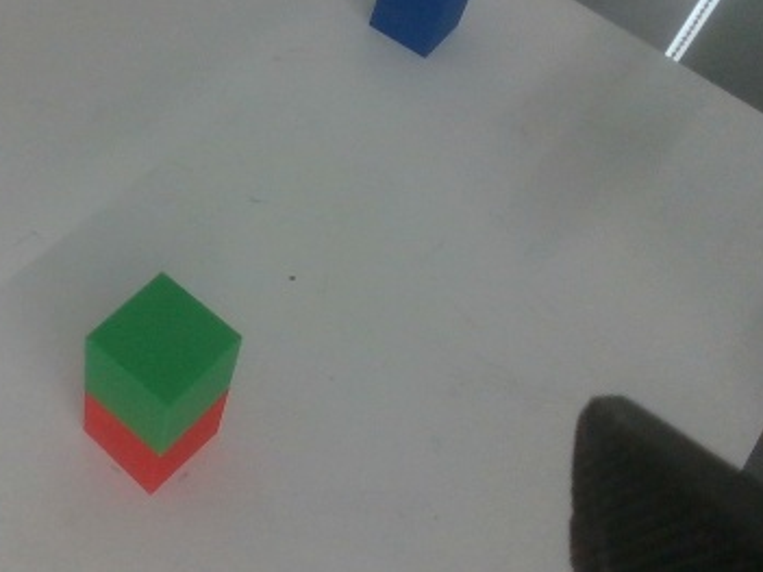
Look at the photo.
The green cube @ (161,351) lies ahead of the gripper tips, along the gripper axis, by 0.272 m.
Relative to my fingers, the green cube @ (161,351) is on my left.
